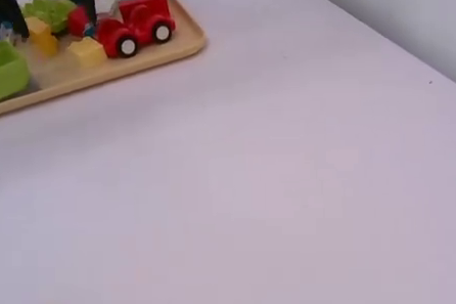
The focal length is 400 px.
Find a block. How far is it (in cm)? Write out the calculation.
Position in the image: (88, 51)
Endpoints: (75, 57), (102, 46)
Apparent size = √((102 − 75)² + (57 − 46)²) = 29 px
Actual size ≈ 3.4 cm
Depth = focal length × actual size ÷ apparent size = 400 × 3.4 ÷ 29 = 46.9 cm
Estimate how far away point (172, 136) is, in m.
0.39
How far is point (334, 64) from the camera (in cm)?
45.7
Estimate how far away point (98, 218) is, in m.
0.33
